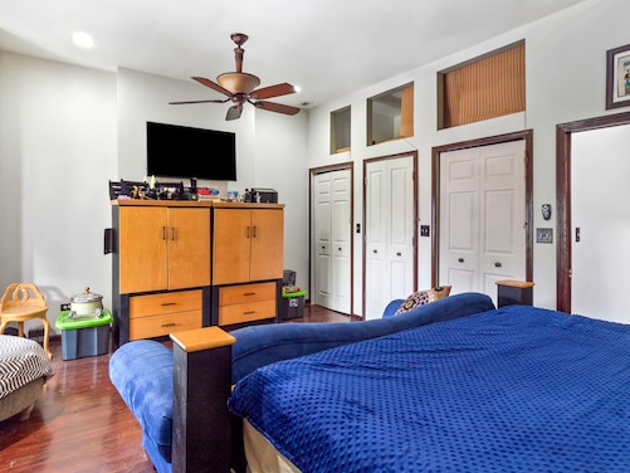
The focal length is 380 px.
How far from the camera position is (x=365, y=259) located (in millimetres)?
4981

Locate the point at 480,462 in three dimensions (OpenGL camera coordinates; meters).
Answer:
(0.33, -0.45, -0.75)

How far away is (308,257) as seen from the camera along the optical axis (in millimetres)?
5928

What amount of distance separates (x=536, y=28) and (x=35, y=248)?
204 inches

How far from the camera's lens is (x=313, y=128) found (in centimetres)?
573

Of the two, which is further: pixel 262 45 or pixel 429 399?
pixel 262 45

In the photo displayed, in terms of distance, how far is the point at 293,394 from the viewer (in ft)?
3.43

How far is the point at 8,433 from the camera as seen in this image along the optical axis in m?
2.23

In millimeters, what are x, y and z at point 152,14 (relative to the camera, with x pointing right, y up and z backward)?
(-1319, 1798, -3115)

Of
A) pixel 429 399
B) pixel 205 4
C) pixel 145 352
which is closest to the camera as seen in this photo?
pixel 429 399

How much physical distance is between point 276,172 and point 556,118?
3464mm

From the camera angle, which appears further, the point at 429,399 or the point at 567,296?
the point at 567,296

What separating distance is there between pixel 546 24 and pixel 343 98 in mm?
2500

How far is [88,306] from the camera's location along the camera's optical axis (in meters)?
3.64

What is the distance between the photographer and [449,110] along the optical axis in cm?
410

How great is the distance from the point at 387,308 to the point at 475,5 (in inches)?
99.4

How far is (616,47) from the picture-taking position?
2858mm

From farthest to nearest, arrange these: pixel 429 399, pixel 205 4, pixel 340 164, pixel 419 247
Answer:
pixel 340 164
pixel 419 247
pixel 205 4
pixel 429 399

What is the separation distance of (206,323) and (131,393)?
2612mm

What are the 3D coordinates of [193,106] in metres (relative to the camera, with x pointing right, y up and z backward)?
(-1.47, 1.56, -4.61)

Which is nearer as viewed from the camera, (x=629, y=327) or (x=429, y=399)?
(x=429, y=399)

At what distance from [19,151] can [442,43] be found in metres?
4.32

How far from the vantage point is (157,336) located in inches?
150
